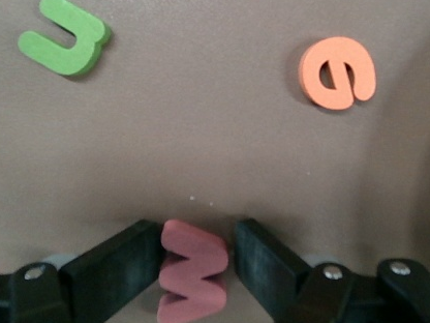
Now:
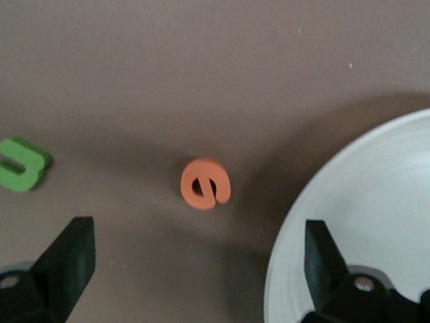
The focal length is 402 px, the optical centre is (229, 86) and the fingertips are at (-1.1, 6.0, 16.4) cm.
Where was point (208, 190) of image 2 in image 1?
[344, 80]
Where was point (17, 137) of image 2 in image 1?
out of view
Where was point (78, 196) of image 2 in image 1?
[151, 90]
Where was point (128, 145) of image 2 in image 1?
[224, 16]
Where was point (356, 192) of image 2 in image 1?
out of view
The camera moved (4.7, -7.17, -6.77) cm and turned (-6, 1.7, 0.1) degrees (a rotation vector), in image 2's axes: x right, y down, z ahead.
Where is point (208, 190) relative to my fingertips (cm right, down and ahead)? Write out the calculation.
Same point in image 1: (344, 80)
Lens distortion: small
With the camera's turn undone = (344, 80) rotated by (6, -1.7, -0.1) degrees = (332, 38)
Disparity in y = 38 - 190 = -152 px
Pixels from centre = 38 - 86 = -48 px
Depth = (focal length * move down - pixels from centre * move ahead) / disparity = (402 * (-7.17) - (-48) * (-6.77)) / (-152) = (-2882.34 - 324.96) / (-152) = -3207.3 / (-152) = 21.1 cm
Right of the camera = (x - centre x) * depth / focal length = (208 - 229) * 21.1 / 402 = -1.1 cm
Down from the camera = (y - centre y) * depth / focal length = (190 - 86) * 21.1 / 402 = 5.5 cm
Offset = (right, down, depth) - fingertips = (-1.1, 5.5, 21.1) - (-1.1, 6.0, 16.4) = (0.0, -0.5, 4.7) cm
Would closing now pinch that exact spot? no
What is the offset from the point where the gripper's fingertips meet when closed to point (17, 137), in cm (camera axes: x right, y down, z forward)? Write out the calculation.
Same point in image 1: out of view, so can't triangulate
Depth by eye ≈ 20.5 cm
Right of the camera = (x - centre x) * depth / focal length = (17 - 229) * 20.5 / 402 = -10.8 cm
Down from the camera = (y - centre y) * depth / focal length = (137 - 86) * 20.5 / 402 = 2.6 cm
Offset = (right, down, depth) - fingertips = (-10.8, 2.6, 20.5) - (-1.1, 6.0, 16.4) = (-9.7, -3.4, 4.1) cm
Would closing now pinch that exact spot? no
